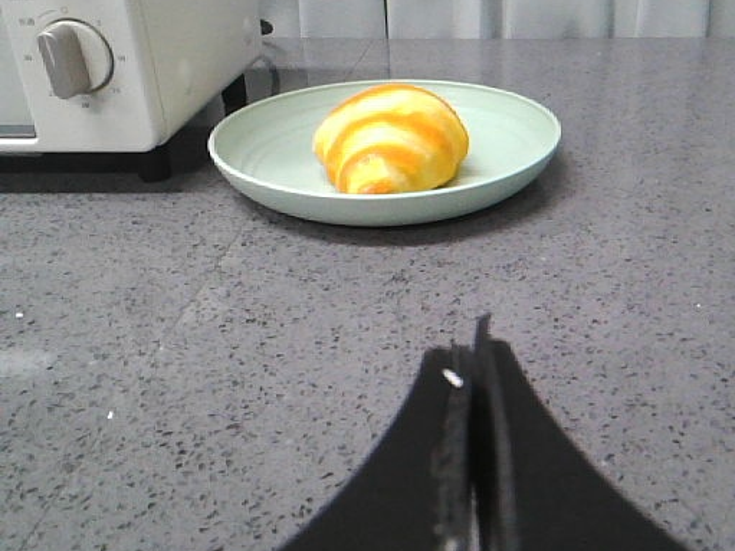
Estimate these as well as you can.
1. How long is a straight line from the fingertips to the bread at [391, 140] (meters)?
About 0.243 meters
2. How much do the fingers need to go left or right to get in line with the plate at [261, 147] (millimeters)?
121 millimeters left
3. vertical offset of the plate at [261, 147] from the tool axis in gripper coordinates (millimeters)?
44 millimeters down
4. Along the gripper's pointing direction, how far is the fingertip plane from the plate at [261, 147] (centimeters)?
About 30.7 centimeters
